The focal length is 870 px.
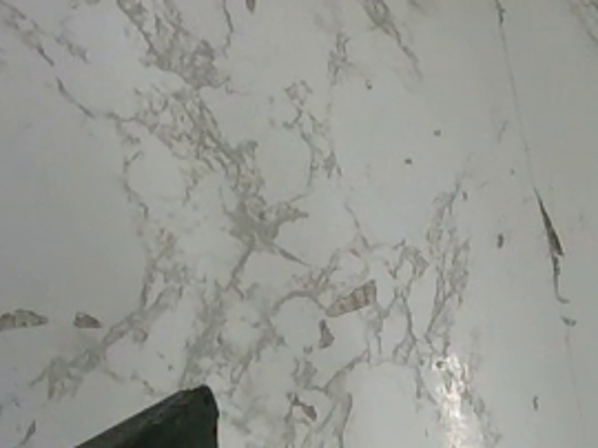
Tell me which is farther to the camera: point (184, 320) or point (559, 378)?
point (559, 378)

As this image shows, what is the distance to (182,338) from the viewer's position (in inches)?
13.13

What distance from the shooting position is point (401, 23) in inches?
16.15

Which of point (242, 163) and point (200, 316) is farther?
point (242, 163)

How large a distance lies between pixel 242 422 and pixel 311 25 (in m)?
0.171

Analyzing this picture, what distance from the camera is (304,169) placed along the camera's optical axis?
371mm

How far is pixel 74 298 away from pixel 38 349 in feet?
0.069

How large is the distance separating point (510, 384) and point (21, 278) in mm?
212

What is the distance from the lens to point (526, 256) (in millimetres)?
412

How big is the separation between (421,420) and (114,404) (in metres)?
0.128

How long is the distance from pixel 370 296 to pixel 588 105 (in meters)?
0.176

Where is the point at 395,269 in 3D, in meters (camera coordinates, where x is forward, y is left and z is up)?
(0.379, -0.042, -0.020)

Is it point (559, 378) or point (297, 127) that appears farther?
point (559, 378)

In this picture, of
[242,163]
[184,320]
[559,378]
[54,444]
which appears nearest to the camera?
[54,444]

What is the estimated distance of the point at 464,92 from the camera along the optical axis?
16.44 inches

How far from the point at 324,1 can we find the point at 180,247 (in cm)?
13.1

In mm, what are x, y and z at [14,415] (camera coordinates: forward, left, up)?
(304, 92, -64)

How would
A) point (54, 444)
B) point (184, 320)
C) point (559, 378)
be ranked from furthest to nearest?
point (559, 378) > point (184, 320) > point (54, 444)

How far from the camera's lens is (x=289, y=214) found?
1.193 ft

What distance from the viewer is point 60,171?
33.0cm

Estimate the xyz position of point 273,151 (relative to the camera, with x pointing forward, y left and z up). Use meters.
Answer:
(0.367, 0.009, 0.029)

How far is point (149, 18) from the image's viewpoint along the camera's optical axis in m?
0.357

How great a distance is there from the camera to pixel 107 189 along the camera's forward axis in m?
0.335
